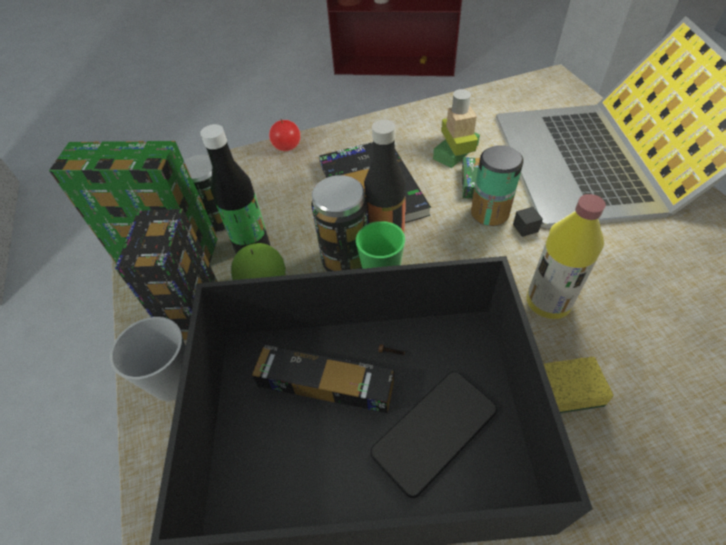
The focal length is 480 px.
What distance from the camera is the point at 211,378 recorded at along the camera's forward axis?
0.619 meters

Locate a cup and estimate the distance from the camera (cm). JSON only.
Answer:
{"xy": [150, 355], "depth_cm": 65.1}

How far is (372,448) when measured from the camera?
1.908ft

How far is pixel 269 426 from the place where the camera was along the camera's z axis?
24.15 inches

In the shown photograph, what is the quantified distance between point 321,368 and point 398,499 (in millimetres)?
180

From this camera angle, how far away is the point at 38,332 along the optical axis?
1546 millimetres

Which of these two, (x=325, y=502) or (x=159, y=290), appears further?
(x=159, y=290)

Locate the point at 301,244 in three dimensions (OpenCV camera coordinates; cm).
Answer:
(-10.4, -4.7, 80.9)

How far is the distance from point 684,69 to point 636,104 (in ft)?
0.295

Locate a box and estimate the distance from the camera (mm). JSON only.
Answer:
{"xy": [164, 264], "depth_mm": 569}

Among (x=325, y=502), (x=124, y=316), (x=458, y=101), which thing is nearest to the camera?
(x=325, y=502)

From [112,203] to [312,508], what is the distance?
49.3cm

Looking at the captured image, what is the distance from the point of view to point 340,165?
89.9 centimetres

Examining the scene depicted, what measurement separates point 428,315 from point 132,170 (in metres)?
0.453

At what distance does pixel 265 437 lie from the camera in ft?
1.985

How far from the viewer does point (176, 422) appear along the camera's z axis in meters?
0.501

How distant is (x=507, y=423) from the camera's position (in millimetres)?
599

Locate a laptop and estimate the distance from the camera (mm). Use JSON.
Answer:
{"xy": [632, 136], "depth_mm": 897}

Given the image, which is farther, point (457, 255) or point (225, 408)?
point (457, 255)

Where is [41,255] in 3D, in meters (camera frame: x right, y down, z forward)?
(-1.181, -0.062, 1.758)
